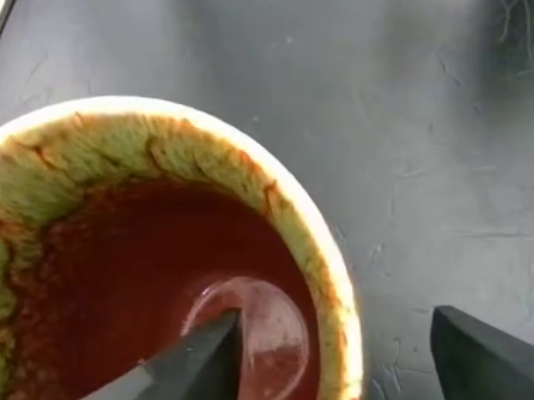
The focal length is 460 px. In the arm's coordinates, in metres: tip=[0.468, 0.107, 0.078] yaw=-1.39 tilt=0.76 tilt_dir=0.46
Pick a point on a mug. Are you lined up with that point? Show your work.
Mug: at (38, 268)
Where the gripper would land if it went straight down: (372, 362)
Error right in the picture ~ -0.082 m
Error up in the picture ~ 0.017 m
Picture right, in the arm's axes = (cos(yaw), sin(yaw)) = (cos(-1.39), sin(-1.39)) = (0.180, -0.984)
Picture up, in the arm's axes = (-sin(yaw), cos(yaw)) = (0.984, 0.180)
Move = error right * picture right + error up * picture up = -0.082 * (0.180, -0.984) + 0.017 * (0.984, 0.180) = (0.002, 0.084) m
New position = tip + move = (0.468, 0.107) + (0.002, 0.084) = (0.470, 0.191) m
Length of the move = sqrt(0.002**2 + 0.084**2) = 0.084 m
Lined up (within 0.02 m)? 0.084 >= 0.02, so no
